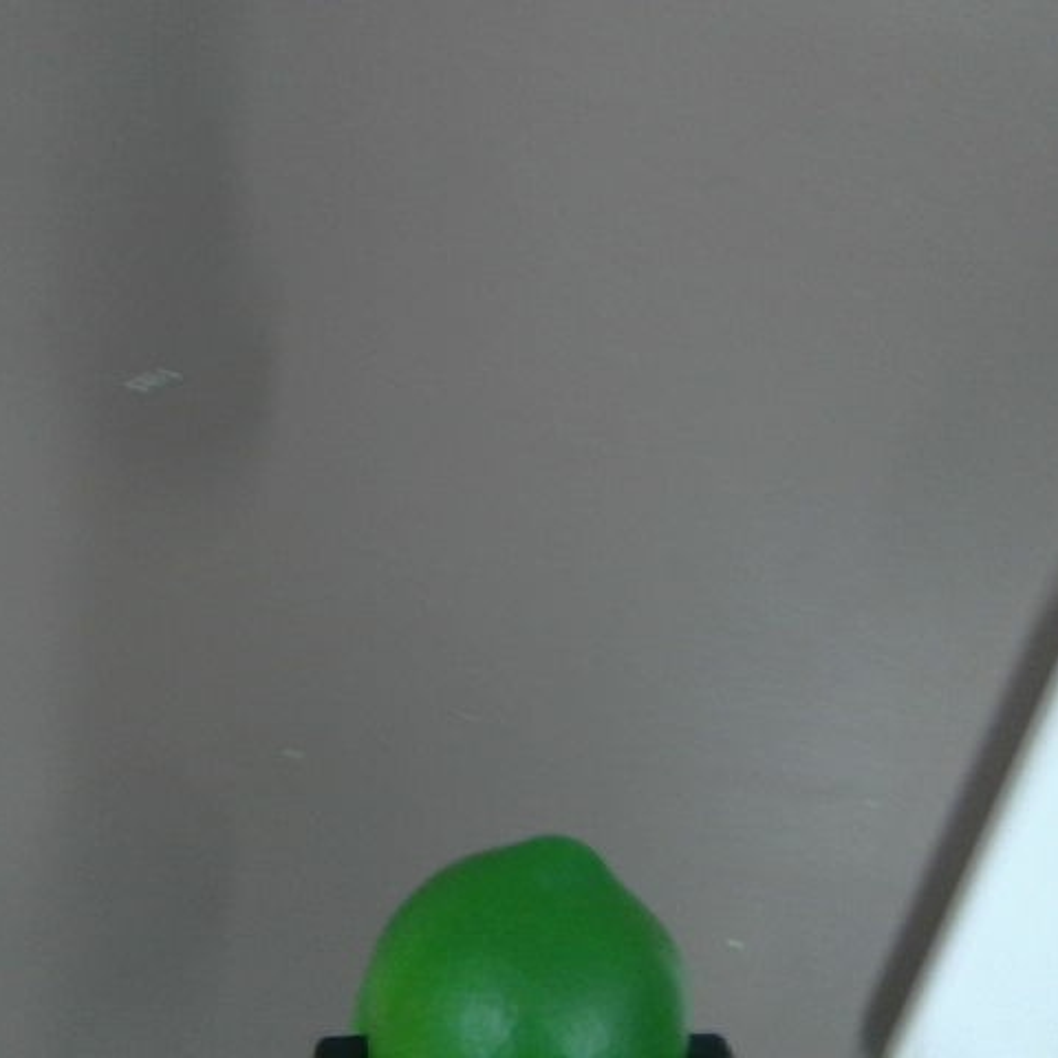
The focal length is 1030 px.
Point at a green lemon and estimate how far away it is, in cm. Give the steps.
Pixel: (523, 953)
Endpoints: (378, 946), (673, 946)
Size in pixels = 673 - 378 = 295 px
Actual size ≈ 4.5 cm
Distance from the camera = focal length * actual size / size in pixels = 1030 * 4.5 / 295 = 15.7 cm
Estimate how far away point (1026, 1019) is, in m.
0.347
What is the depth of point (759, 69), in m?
0.268
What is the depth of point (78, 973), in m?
0.328
